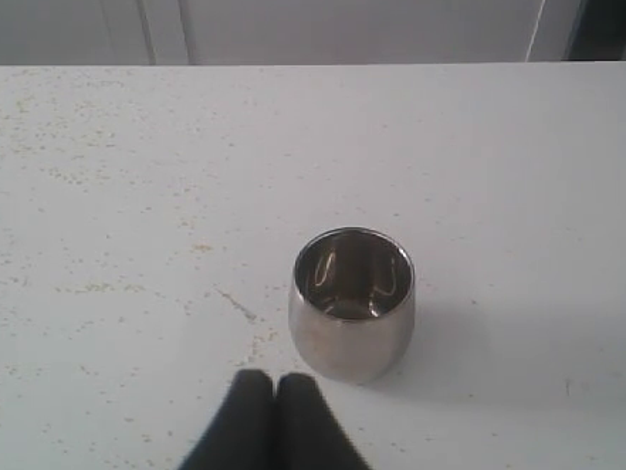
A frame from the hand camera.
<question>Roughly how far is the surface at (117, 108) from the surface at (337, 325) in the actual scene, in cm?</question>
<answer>35.0 cm</answer>
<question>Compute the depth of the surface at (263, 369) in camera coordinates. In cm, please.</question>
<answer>43.9 cm</answer>
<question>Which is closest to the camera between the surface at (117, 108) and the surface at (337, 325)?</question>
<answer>the surface at (337, 325)</answer>
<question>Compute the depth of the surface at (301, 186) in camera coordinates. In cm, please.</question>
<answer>55.2 cm</answer>
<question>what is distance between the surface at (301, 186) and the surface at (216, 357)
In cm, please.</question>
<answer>16.6 cm</answer>
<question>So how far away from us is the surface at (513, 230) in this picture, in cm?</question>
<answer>51.7 cm</answer>
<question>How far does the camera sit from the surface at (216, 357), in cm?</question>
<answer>44.8 cm</answer>
